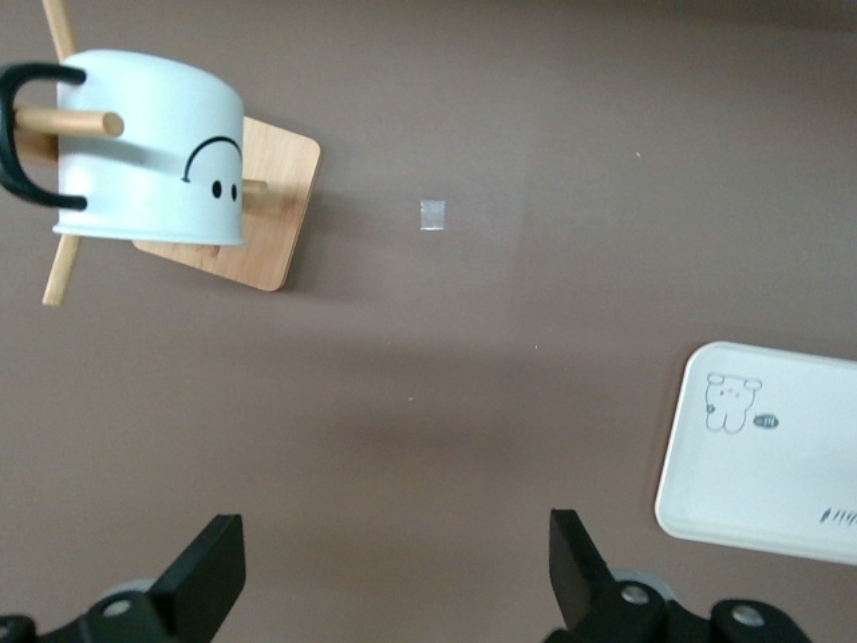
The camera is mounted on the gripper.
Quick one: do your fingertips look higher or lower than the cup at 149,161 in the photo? lower
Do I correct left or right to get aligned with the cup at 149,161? left
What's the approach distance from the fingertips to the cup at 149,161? 0.097 metres
